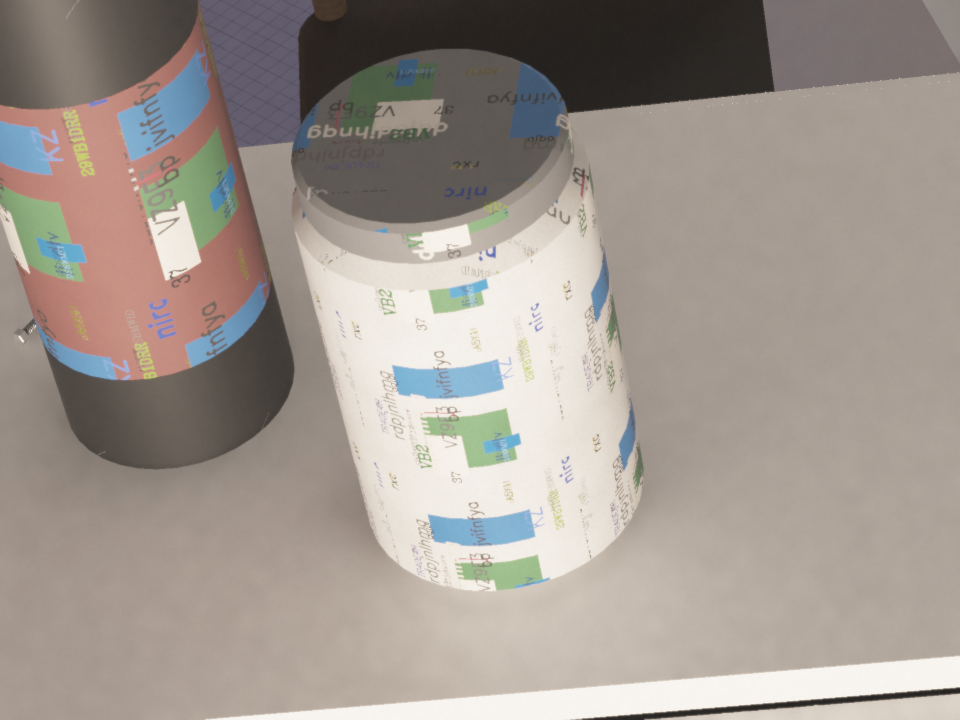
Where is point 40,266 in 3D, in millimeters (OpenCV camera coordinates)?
(-134, -28, 1091)

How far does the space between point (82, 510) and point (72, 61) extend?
17.0 cm

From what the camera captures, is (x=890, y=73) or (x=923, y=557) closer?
(x=923, y=557)

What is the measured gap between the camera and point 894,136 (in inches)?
47.30

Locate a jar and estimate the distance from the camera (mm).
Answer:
[468, 317], 996 mm

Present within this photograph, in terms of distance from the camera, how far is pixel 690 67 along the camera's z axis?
9.605ft

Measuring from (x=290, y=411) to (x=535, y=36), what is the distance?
186.3 centimetres

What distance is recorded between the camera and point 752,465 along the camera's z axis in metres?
1.10

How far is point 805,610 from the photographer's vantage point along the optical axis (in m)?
1.05

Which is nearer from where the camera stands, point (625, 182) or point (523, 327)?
point (523, 327)

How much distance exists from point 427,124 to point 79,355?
0.17 metres

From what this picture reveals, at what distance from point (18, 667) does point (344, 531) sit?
10.8cm

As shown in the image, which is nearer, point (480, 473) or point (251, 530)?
point (480, 473)

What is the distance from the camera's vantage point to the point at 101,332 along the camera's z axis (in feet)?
3.61

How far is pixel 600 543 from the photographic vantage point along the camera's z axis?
1.07 m

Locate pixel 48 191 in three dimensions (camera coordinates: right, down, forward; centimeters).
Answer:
(-12.8, -5.0, 106.3)

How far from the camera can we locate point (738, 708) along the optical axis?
1241mm

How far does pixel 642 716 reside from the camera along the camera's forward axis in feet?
4.08
